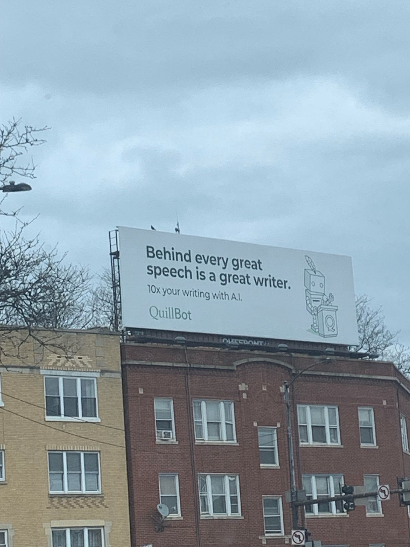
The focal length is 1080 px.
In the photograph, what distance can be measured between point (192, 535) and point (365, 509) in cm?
964

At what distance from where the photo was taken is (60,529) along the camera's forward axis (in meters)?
40.0

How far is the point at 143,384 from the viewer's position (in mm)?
43625

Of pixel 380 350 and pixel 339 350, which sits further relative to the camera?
pixel 380 350

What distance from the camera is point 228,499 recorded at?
44.7m

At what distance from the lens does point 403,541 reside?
163 feet

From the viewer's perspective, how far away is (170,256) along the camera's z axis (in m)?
47.2

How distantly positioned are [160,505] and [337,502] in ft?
31.7

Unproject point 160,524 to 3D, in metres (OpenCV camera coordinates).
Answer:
(-1.74, 9.76, 42.09)

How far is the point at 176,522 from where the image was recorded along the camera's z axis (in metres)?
42.8

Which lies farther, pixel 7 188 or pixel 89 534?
pixel 89 534

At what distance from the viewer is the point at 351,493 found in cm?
3838

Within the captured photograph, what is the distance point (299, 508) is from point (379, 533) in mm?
4941

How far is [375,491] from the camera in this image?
3906 cm

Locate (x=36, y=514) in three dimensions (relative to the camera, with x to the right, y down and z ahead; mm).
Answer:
(-6150, 8774, 39469)

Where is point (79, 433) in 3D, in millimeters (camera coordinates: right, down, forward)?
(-4820, 6138, 41406)

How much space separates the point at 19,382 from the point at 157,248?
379 inches

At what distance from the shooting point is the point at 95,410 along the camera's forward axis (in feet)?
138

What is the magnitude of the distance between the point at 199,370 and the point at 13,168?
24121mm

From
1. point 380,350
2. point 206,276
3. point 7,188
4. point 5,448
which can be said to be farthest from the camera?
point 380,350

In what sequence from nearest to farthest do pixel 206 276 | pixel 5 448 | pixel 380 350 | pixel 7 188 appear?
pixel 7 188 < pixel 5 448 < pixel 206 276 < pixel 380 350

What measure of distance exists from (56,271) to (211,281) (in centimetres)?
1206
